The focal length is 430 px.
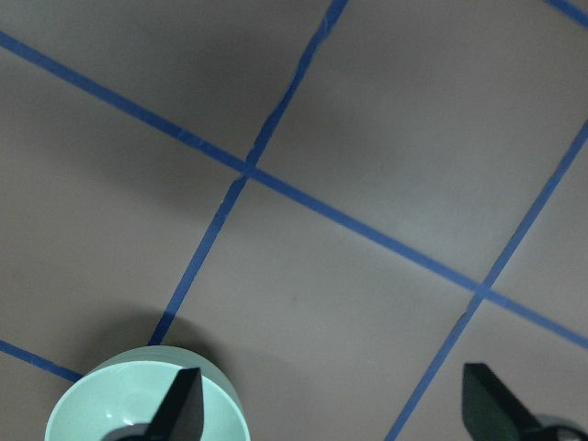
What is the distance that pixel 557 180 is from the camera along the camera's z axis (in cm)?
36.6

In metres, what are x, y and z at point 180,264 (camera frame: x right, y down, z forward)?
(-0.098, 0.035, 0.360)

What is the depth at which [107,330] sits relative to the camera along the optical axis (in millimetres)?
368

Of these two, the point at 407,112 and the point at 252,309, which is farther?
the point at 252,309

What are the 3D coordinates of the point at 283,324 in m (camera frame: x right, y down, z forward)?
(-0.011, 0.091, 0.377)

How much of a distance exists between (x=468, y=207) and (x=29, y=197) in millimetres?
362

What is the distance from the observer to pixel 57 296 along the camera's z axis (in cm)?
35.9

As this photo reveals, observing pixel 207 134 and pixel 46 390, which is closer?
pixel 207 134

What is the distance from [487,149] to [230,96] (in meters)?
0.216

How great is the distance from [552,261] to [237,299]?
11.14 inches

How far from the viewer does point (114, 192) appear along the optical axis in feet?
1.133

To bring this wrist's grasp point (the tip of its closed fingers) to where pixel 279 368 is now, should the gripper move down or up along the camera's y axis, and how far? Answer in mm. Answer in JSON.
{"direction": "down", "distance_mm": 75}

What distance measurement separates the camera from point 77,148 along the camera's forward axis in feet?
1.104

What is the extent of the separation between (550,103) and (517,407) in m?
0.319

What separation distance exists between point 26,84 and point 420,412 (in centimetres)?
43.9

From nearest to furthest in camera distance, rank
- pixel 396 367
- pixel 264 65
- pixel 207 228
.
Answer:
pixel 264 65 → pixel 207 228 → pixel 396 367

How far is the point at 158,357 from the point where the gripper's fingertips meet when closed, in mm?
216

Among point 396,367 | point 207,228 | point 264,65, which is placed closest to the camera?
point 264,65

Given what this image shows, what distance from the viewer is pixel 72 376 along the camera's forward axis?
1.234 ft

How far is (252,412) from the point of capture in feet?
1.284

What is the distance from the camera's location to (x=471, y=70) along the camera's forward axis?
13.51 inches

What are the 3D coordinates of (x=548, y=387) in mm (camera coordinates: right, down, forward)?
(242, 158, 407)

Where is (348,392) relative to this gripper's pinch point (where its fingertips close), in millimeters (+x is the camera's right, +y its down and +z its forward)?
(36, 100, 233)

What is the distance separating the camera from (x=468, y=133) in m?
0.353

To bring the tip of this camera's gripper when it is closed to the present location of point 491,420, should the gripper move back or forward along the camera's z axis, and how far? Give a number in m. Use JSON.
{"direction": "back", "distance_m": 0.037}

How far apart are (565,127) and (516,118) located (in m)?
0.044

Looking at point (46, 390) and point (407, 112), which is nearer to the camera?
point (407, 112)
